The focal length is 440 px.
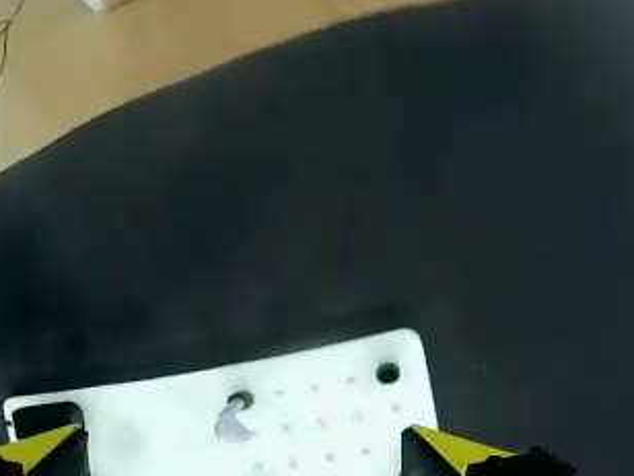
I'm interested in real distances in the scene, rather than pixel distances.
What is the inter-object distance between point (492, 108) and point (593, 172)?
73mm

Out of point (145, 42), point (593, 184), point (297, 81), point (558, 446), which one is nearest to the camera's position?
point (558, 446)

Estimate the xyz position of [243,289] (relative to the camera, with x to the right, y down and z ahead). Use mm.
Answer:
(-41, 29, 244)

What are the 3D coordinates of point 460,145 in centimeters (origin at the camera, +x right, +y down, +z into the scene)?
(8.3, -5.4, 24.0)

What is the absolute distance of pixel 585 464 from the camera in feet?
0.621

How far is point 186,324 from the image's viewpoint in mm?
246

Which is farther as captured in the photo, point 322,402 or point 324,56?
point 324,56

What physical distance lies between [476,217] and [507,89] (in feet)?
0.285

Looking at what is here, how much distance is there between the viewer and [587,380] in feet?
0.657

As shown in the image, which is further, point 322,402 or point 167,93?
point 167,93

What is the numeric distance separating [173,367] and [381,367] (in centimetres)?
12.3

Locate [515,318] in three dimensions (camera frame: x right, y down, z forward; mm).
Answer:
(108, 40, 215)

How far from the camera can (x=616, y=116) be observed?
0.743 feet

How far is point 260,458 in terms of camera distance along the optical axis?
0.708ft

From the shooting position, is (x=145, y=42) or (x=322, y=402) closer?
(x=322, y=402)

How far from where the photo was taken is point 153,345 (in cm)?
24.7

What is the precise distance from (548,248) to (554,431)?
0.331 feet

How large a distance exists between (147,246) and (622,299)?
29.2 centimetres

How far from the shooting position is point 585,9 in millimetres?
244

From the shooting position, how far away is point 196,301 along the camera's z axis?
0.248 m

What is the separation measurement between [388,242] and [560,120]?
136 millimetres

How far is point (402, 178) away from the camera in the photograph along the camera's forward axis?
0.792 ft

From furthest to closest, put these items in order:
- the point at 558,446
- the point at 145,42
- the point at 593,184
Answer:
the point at 145,42 → the point at 593,184 → the point at 558,446
